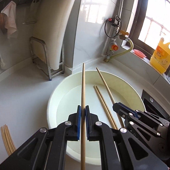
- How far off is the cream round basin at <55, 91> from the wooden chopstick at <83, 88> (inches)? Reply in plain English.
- Looks like 3.5 inches.
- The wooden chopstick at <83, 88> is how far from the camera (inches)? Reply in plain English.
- Approximately 6.0 inches.
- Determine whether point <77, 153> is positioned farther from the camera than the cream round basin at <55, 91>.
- nope
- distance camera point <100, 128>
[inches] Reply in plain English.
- Close to 2.7 inches.
